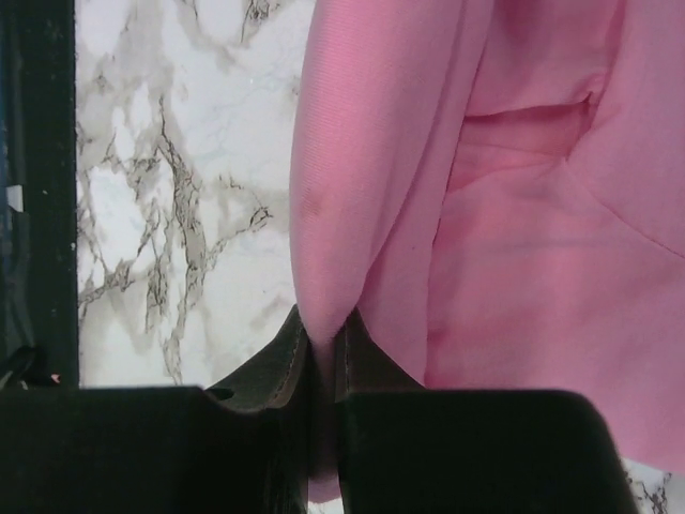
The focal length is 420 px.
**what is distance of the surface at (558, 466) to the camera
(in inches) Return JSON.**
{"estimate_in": 1.2}

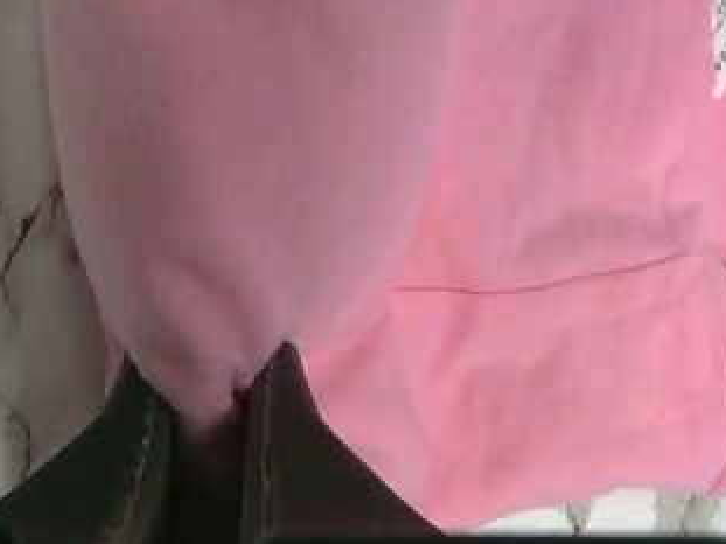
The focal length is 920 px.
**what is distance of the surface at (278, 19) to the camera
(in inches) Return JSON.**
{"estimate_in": 4.8}

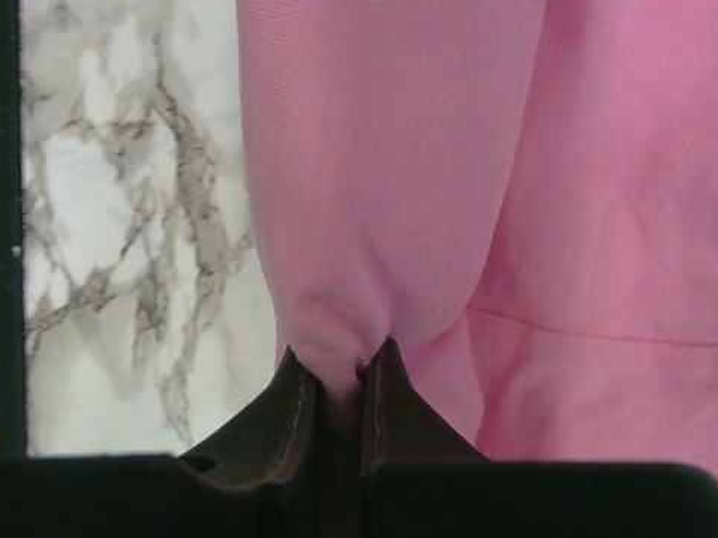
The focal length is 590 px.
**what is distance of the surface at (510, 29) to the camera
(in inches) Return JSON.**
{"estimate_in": 4.9}

